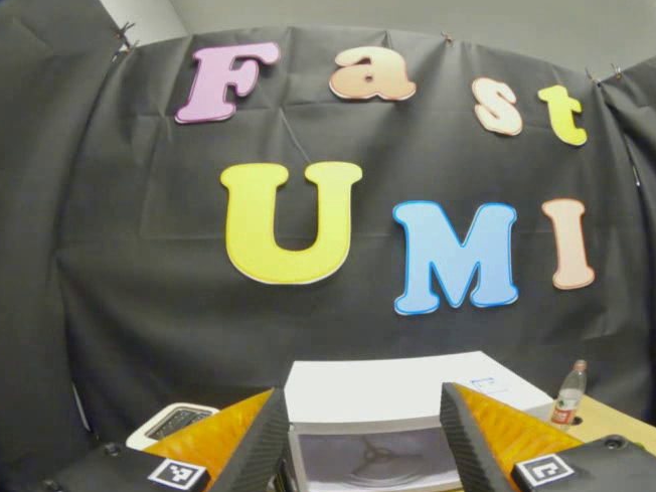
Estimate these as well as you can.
Query: What depth does the camera see the microwave seen at (x=379, y=400) at?
Result: about 43.1 cm
Query: Work out how far pixel (x=586, y=386) is from the camera's viewpoint.
Result: about 66.9 cm
Query: Is pixel (x=235, y=148) nearer the camera than pixel (x=182, y=455) is? True or false?
Result: false
Query: Looking at this photo, is pixel (x=151, y=125) or pixel (x=297, y=369) farther from where the picture was taken?
Result: pixel (x=151, y=125)
